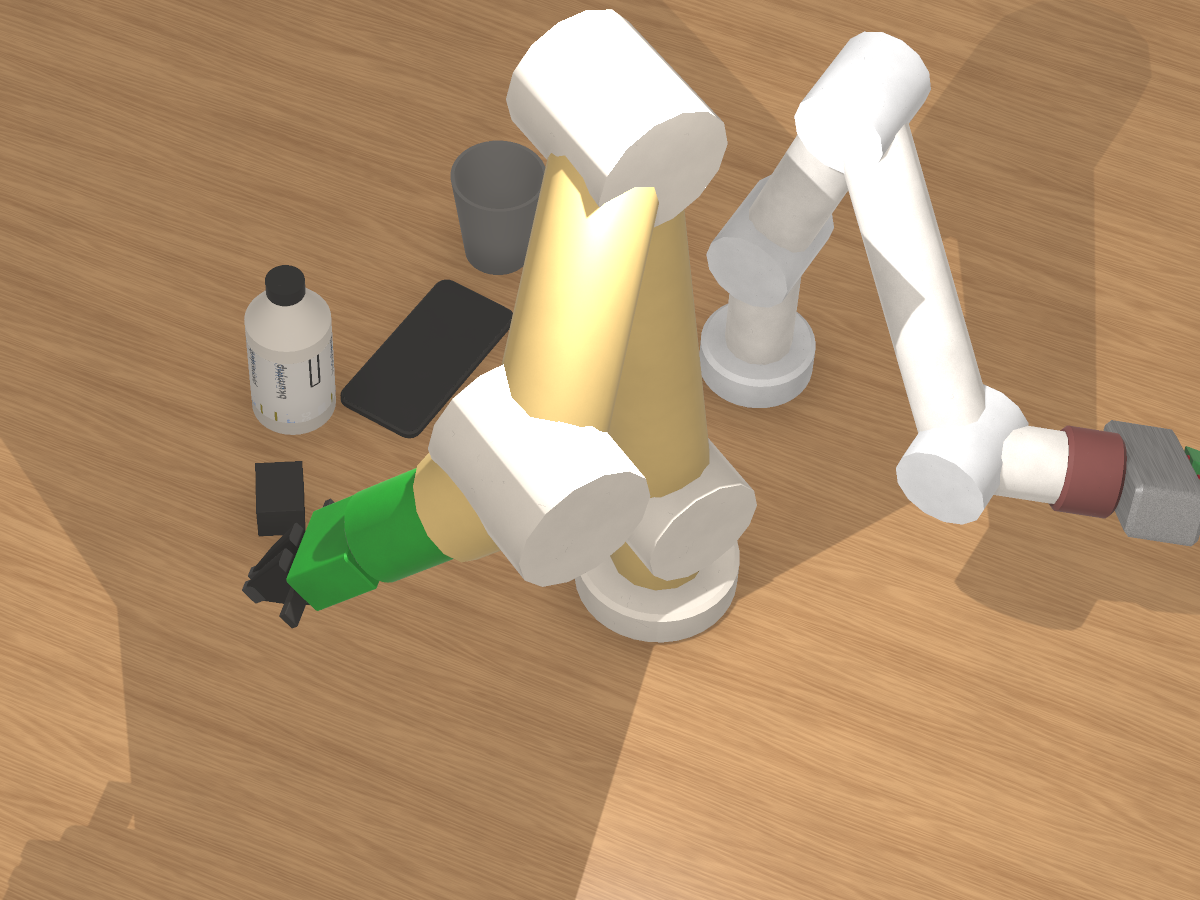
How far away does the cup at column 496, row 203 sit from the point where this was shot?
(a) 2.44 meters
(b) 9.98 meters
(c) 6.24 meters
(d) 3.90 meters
a
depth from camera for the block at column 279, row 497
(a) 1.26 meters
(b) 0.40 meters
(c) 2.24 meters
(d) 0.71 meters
c
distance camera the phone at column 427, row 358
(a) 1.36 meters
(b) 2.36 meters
b
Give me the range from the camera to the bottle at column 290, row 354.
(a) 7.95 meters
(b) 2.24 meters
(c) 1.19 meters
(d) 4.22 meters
b
